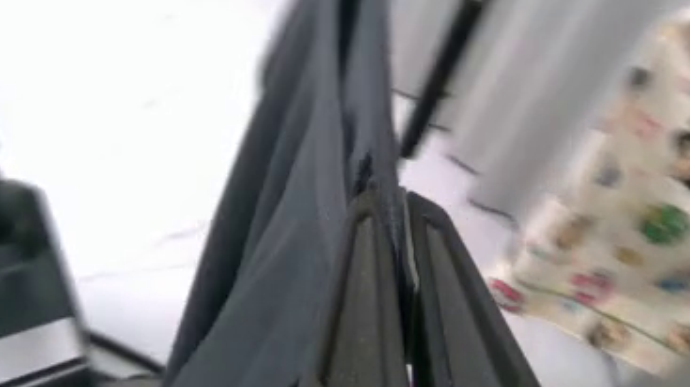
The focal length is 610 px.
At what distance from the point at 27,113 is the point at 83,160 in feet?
0.690

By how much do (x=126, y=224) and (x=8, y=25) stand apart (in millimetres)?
809

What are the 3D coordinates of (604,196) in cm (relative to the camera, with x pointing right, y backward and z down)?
(24.1, -56.3, 0.3)

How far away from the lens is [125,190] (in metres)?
1.429

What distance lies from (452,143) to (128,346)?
115.8 cm

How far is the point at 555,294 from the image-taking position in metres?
0.641

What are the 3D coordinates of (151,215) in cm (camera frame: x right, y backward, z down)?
(-44.4, -139.6, 5.1)

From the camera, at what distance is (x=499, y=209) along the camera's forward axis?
1.762 m

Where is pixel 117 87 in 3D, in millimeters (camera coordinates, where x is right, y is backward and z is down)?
(-622, -1680, -290)

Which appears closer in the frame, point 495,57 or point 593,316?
point 593,316

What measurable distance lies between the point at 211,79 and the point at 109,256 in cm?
72.2

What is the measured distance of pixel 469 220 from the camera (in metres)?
1.716

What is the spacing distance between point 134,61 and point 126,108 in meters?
0.219

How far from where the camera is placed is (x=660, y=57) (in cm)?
50.0

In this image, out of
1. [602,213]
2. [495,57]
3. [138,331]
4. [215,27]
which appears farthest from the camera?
[215,27]

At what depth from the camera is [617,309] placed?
65.1cm

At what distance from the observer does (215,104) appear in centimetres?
175.0

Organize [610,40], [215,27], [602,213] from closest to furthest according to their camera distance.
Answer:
[602,213] < [610,40] < [215,27]

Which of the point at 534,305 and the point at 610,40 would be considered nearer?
the point at 534,305

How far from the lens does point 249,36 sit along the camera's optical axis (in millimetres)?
2050

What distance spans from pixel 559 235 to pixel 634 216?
70 millimetres

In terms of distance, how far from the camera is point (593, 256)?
23.86 inches

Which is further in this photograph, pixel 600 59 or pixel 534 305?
pixel 600 59
